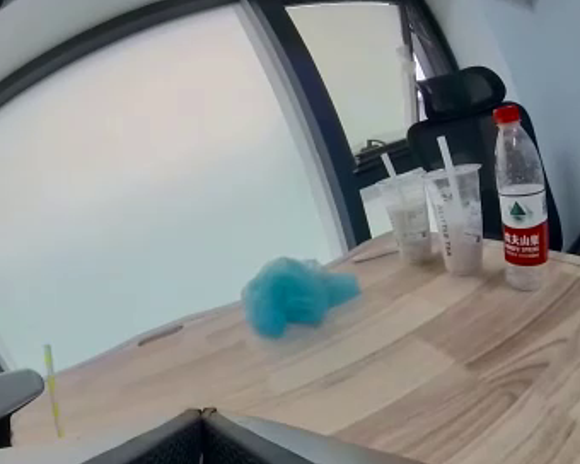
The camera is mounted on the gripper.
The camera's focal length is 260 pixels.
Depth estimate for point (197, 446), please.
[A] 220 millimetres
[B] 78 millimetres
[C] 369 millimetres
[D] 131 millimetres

[B] 78 millimetres

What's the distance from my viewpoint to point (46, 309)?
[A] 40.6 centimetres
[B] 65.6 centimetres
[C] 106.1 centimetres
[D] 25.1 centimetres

[B] 65.6 centimetres

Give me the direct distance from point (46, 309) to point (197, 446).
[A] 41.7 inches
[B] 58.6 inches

[A] 41.7 inches

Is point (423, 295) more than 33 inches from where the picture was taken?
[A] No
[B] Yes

[A] No

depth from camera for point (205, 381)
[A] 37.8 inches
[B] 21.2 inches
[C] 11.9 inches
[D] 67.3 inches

[C] 11.9 inches

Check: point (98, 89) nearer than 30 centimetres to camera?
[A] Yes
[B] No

[B] No

